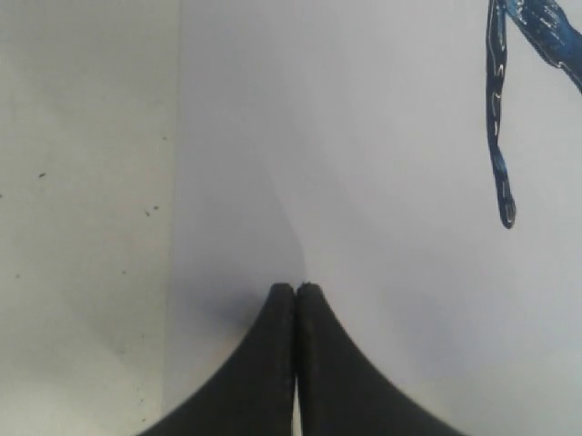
between pixel x=304, y=326 and the paper at x=365, y=136 which is further from camera
Answer in a sentence.
Answer: The more distant is the paper at x=365, y=136.
Tell me the distance from the camera to the thin blue stroke at x=494, y=134. Tell me briefly.
Answer: Around 15.9 cm.
Tell me the distance from the viewpoint to pixel x=369, y=297. Tell me briefly.
Answer: Roughly 14.4 cm.
Which has more distance from the camera: pixel x=71, y=94 or pixel x=505, y=184? Answer in a sentence.
Answer: It's pixel x=505, y=184.
Next, the distance between the thin blue stroke at x=494, y=134 and the paper at x=365, y=136. Answer in a sentence.
Answer: They're about 5.4 cm apart.
